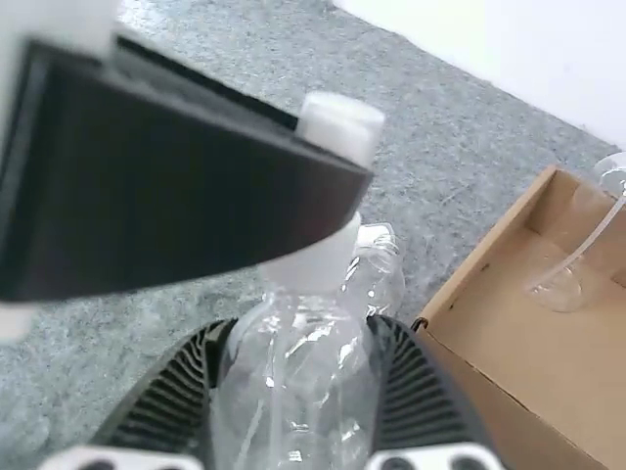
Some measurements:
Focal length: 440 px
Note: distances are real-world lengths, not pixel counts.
how far between point (280, 351) and point (32, 396)
Round it.
Answer:
~0.16 m.
distance camera point (381, 58)
Round it.
Answer:
~0.45 m.
how far is it point (103, 324) to point (339, 397)
Round it.
Answer:
~0.16 m.
depth from camera for point (280, 351)
Round it.
Answer:
~0.11 m.
Does point (103, 324) or point (257, 180) sit farther from the camera?
Answer:
Point (103, 324).
which is nearer, point (339, 397) or point (32, 396)
Answer:
Point (339, 397).
Determine the distance from point (212, 25) to point (257, 180). Round it.
Answer:
~0.45 m.
